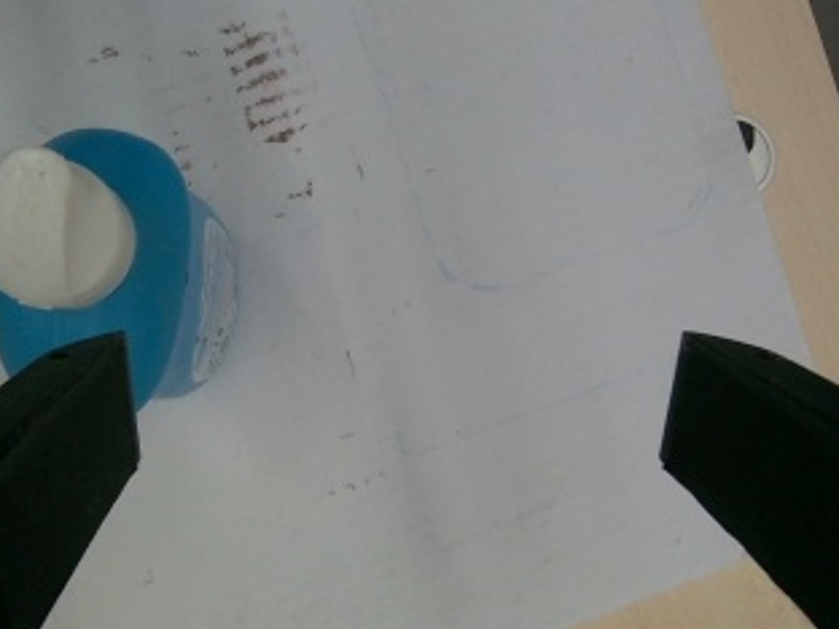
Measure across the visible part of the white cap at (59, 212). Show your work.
True span ≈ 3.3 cm
Endpoints: (59, 154), (59, 307)
Span in the image = 307 - 154 = 153 px
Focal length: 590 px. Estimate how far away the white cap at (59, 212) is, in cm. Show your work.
Depth = focal length × true span / span in the image = 590 × 3.3 / 153 = 12.7 cm
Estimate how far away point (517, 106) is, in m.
0.336
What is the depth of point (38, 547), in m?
0.069
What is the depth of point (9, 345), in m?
0.152
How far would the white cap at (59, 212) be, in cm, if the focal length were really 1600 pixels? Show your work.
Depth = focal length × true span / span in the image = 1600 × 3.3 / 153 = 34.5 cm
